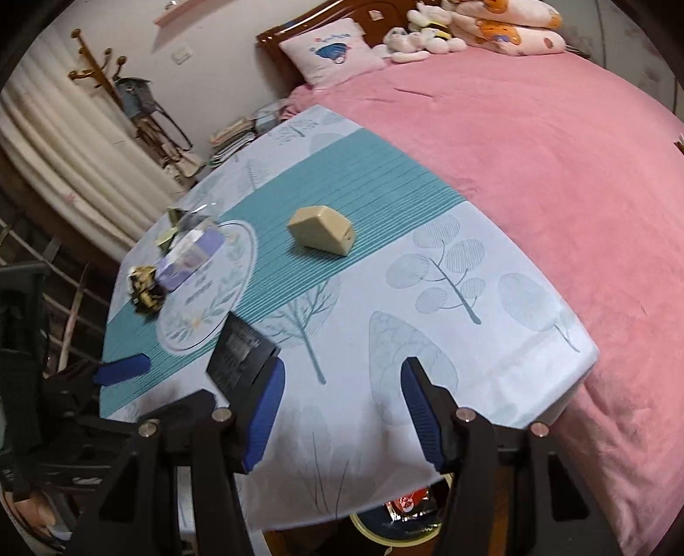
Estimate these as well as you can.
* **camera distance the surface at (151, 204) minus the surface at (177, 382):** 51 centimeters
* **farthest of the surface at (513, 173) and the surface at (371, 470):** The surface at (513, 173)
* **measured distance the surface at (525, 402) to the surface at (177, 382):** 34 centimeters
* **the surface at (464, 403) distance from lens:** 14 centimeters
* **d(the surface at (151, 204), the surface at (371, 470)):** 102 centimeters
